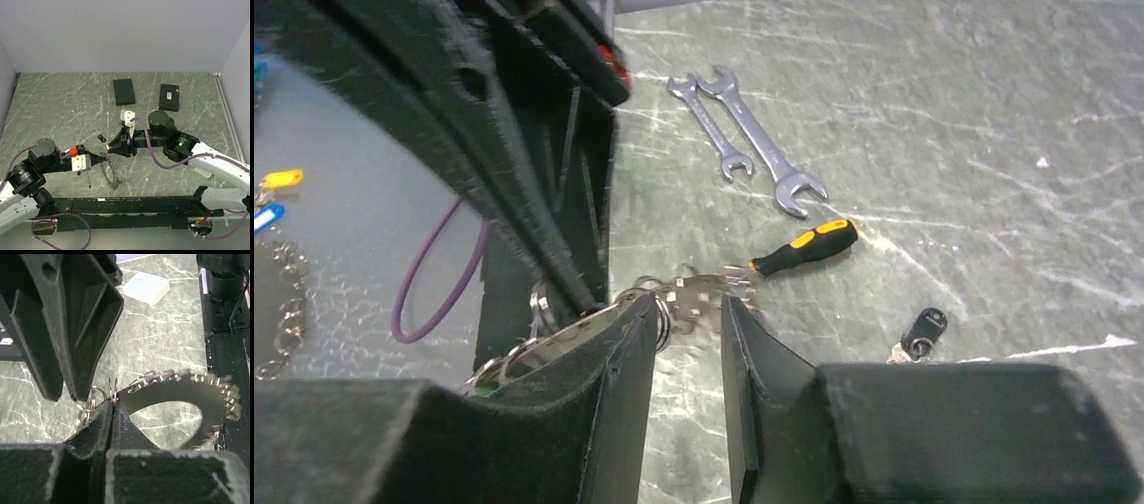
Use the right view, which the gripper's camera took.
fingers to the yellow-and-black screwdriver @ <805, 246> how far
Measure in centimetres. Leave out the unit. 26.8
Fingertips: closer than 17 centimetres to the black key fob @ <924, 330>? Return a boolean. False
